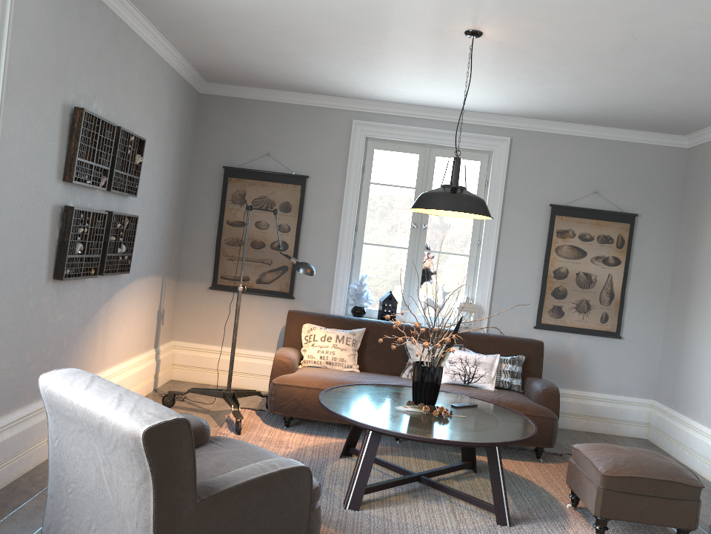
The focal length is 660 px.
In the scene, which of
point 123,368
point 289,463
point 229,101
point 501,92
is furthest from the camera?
point 229,101

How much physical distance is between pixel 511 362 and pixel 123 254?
10.00ft

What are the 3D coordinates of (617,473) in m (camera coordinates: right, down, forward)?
(1.36, 1.07, 3.42)

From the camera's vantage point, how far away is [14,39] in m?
2.98

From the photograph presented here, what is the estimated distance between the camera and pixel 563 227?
234 inches

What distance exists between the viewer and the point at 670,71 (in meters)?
4.17

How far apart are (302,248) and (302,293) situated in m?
0.41

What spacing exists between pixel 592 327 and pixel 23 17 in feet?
16.4

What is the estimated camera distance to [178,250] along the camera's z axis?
5.97 m

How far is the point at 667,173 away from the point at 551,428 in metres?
2.74

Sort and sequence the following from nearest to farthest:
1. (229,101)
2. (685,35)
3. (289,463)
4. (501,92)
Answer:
(289,463) → (685,35) → (501,92) → (229,101)

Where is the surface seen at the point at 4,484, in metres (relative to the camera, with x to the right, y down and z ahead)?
(-1.76, 1.09, 3.27)

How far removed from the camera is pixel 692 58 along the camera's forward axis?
3.90 m

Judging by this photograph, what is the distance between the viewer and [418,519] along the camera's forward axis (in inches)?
136

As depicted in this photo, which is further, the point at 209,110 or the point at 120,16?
the point at 209,110

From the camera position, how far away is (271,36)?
14.4 feet

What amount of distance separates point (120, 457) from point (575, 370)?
4796 mm

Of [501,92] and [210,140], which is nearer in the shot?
[501,92]

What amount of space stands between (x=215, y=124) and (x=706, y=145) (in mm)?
4301

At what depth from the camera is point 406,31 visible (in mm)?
3999

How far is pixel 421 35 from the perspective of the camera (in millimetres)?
4036

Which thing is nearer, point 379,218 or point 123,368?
point 123,368

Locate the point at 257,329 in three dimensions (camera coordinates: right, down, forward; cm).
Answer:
(-91, 58, 607)
